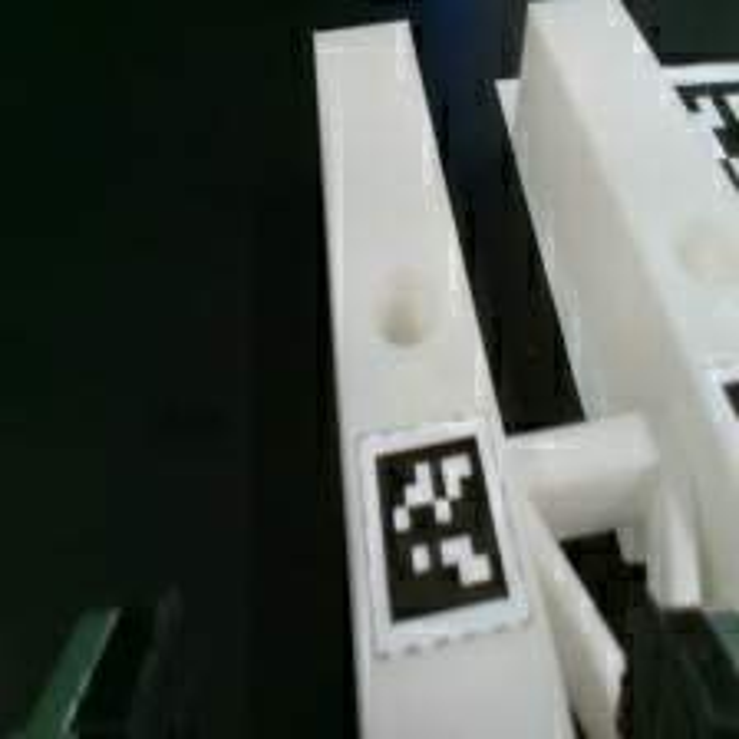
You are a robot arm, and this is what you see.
What is the depth value of the point at 77,539, in m? Tell me briefly.
Answer:
About 0.129 meters.
0.23 meters: is the point at 417,427 farther than that from the camera? Write 1 for yes and 0 for no.
Answer:
0
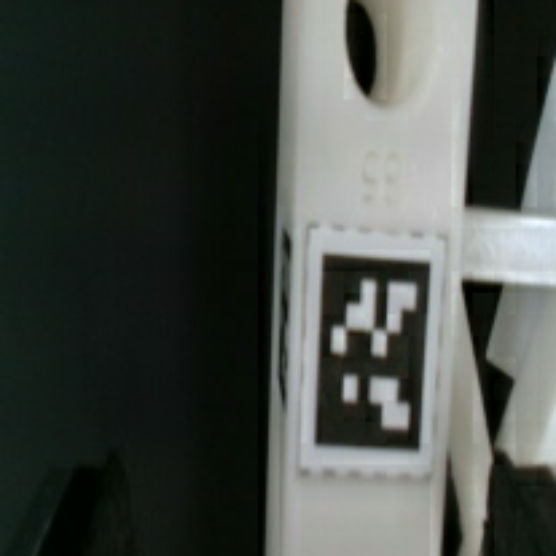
What is the depth value of the point at 396,286, in m? Tell me briefly.
Answer:
About 0.079 meters.
0.2 meters: is the point at 95,248 farther than that from the camera? Write 1 for yes and 0 for no.
Answer:
0
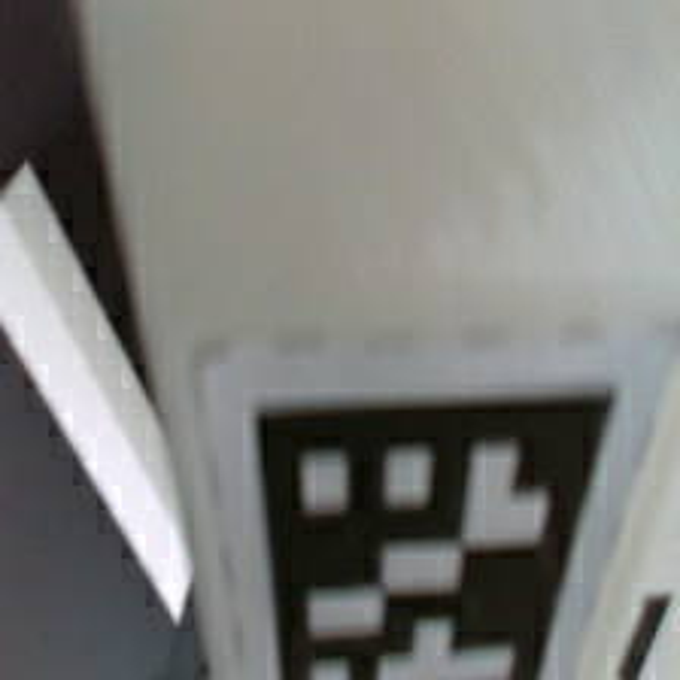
What is the depth value of the point at 56,377, in m? Tell me briefly.
Answer:
About 0.210 meters.
0.1 meters: is the point at 122,365 farther than that from the camera? Write 1 for yes and 0 for no.
Answer:
1
